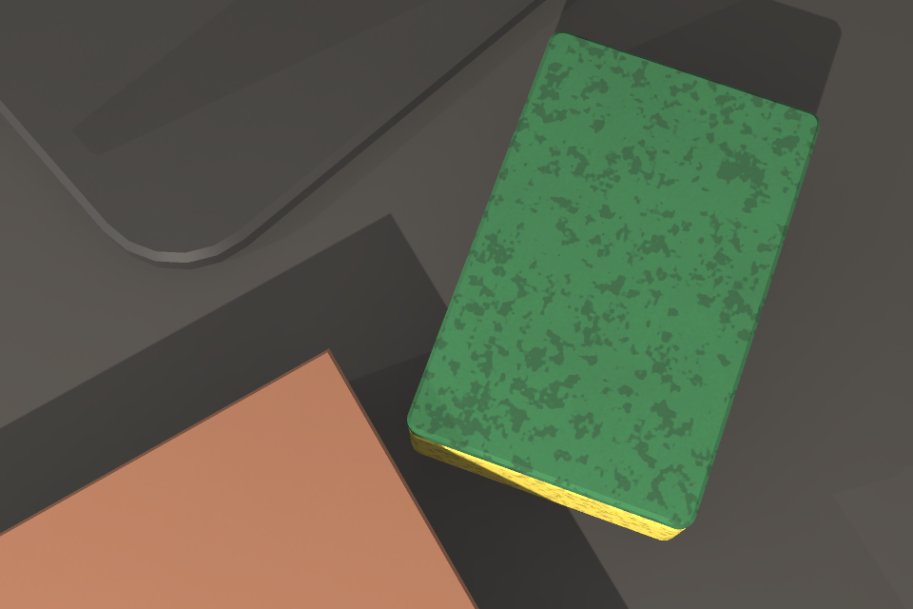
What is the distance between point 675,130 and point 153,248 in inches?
5.24

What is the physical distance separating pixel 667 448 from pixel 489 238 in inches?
2.53

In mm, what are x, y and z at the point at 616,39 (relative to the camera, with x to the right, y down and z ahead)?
(43, -71, 388)

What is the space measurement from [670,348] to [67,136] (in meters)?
0.164

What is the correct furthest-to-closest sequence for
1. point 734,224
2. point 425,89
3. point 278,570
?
point 425,89, point 734,224, point 278,570

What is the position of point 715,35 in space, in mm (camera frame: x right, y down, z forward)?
(70, -73, 388)

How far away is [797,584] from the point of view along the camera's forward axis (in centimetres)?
35.0

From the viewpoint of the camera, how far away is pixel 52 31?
1.240 ft

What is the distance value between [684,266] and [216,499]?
0.394 ft

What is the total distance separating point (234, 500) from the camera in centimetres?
31.7

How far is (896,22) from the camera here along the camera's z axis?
1.276 feet

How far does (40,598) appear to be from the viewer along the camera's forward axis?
311 mm

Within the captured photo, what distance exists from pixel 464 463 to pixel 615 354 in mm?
46

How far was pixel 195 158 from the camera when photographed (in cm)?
36.9

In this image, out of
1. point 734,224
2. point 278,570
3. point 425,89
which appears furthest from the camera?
point 425,89

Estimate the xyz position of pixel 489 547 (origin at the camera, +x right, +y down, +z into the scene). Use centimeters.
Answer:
(0.8, 6.0, 35.3)

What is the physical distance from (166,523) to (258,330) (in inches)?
2.66

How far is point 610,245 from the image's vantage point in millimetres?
339

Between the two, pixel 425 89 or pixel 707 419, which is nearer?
pixel 707 419

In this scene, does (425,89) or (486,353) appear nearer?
(486,353)

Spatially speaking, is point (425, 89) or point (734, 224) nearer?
point (734, 224)

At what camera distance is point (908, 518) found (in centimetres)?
35.4

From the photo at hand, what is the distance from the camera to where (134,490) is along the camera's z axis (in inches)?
12.49
